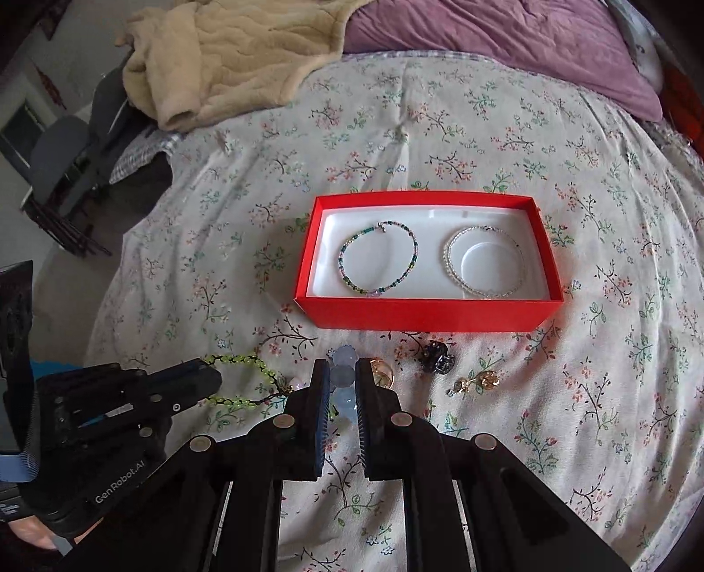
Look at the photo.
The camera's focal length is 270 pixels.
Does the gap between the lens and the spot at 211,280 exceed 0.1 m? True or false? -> true
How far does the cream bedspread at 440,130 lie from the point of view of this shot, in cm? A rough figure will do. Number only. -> 30
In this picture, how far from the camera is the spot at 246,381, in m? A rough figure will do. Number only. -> 0.21
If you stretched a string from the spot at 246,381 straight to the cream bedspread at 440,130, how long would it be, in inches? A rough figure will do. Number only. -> 14
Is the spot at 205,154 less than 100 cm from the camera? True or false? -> true
